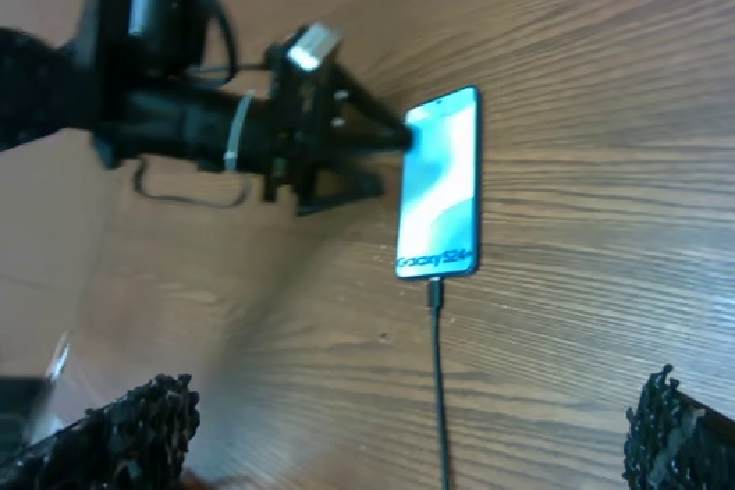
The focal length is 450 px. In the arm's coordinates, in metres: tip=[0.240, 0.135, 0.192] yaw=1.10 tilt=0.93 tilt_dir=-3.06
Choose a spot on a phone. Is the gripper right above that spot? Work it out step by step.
Phone: pixel (437, 251)
Going straight down, the gripper lands at: (629, 396)
Offset right in the picture ~ -0.124 m
Offset up in the picture ~ 0.105 m
Picture right, in the arm's axes = (cos(yaw), sin(yaw)) = (cos(1.10), sin(1.10)) = (0.454, 0.891)
Picture up, in the arm's axes = (-sin(yaw), cos(yaw)) = (-0.891, 0.454)
Move = offset right * picture right + offset up * picture up = -0.124 * (0.454, 0.891) + 0.105 * (-0.891, 0.454) = (-0.150, -0.063) m
Goal = tip + move = (0.240, 0.135) + (-0.150, -0.063) = (0.090, 0.072) m
Distance to move = sqrt((-0.150)**2 + (-0.063)**2) = 0.163 m
Lined up (within 0.02 m)? 0.163 >= 0.02, so no
